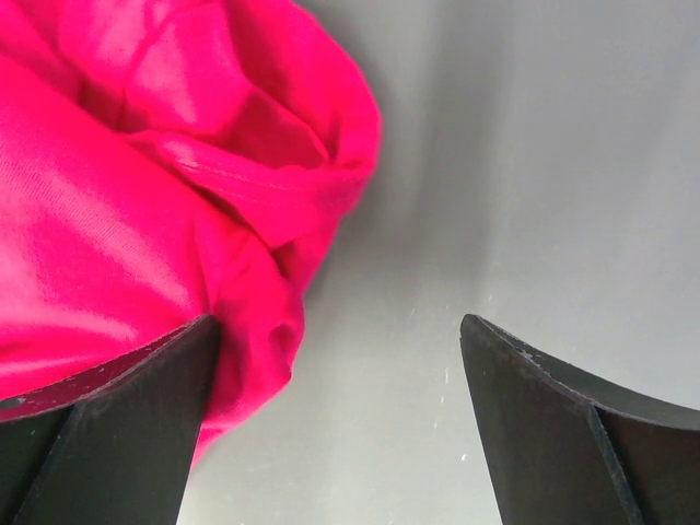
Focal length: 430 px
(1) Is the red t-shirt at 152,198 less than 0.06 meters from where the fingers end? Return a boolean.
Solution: false
